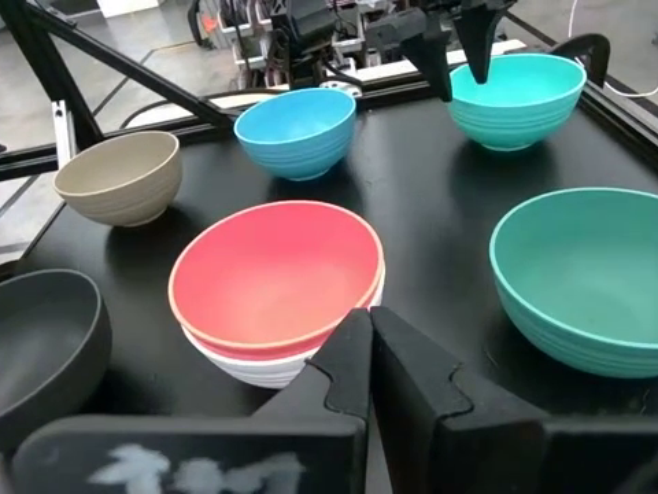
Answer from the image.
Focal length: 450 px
Tell me the depth offset from the white bowl near [248, 367] to point [193, 286].
Answer:
2.7 inches
Tell me the depth offset from point [177, 89] to point [10, 202].
Answer:
86.1 inches
Tell me the depth offset from point [383, 339] to point [163, 332].
Answer:
12.6 inches
Let me know the depth of point [159, 89].
Answer:
26.8 inches
depth from camera for point [51, 51]
Answer:
24.7 inches
